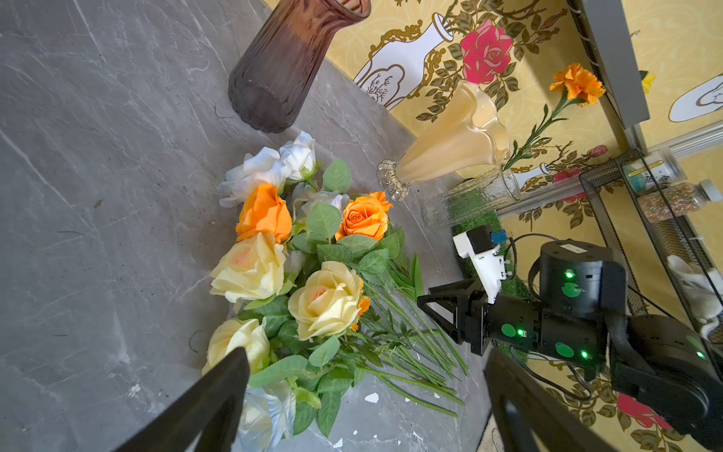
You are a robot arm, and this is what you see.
nearer item, the surface at (x=127, y=386) vs the surface at (x=475, y=326): The surface at (x=127, y=386)
depth reading for the surface at (x=319, y=229): 12.1 inches
distance from the surface at (x=475, y=326) to the surface at (x=325, y=139): 15.0 inches
the surface at (x=79, y=407) range from camera: 8.0 inches
depth at the surface at (x=414, y=304): 19.6 inches
Euclidean the surface at (x=127, y=386)–the surface at (x=529, y=319): 16.2 inches
which farther the surface at (x=325, y=139) vs the surface at (x=529, y=319): The surface at (x=325, y=139)
